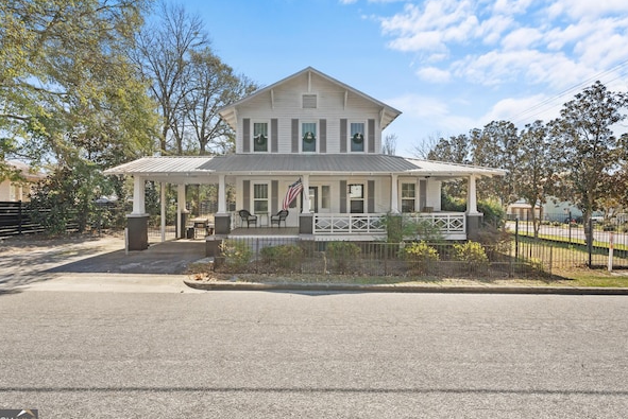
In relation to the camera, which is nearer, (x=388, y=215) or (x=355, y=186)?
(x=388, y=215)

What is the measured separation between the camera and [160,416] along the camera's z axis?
317 centimetres

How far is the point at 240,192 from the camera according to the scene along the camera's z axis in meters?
16.5

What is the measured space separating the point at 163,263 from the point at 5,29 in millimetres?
10796

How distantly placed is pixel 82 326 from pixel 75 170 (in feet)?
53.9

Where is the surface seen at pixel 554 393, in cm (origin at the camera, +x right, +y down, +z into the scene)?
(257, 197, 373)

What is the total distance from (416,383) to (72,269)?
10.9 meters

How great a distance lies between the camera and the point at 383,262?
11417 mm

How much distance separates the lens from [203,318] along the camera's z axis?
20.0ft

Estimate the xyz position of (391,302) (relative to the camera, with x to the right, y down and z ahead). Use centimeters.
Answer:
(165, 199, 735)

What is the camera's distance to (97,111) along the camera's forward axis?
56.4 feet

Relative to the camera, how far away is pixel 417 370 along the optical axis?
4.18 m

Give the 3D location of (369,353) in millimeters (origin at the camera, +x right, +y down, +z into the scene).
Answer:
(745, 1950, 4663)

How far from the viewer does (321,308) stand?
22.6ft

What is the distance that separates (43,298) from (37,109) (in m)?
10.7

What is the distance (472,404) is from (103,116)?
20.0 meters

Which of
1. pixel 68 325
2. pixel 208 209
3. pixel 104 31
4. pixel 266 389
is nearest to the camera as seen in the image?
pixel 266 389

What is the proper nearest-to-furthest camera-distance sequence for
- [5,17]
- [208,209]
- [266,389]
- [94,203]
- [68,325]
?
[266,389] < [68,325] < [5,17] < [94,203] < [208,209]

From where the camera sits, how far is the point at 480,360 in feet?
14.8

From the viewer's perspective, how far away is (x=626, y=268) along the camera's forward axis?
36.0 feet

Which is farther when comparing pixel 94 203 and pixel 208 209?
pixel 208 209

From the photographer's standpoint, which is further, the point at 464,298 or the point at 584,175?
the point at 584,175

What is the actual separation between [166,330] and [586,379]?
5.67m
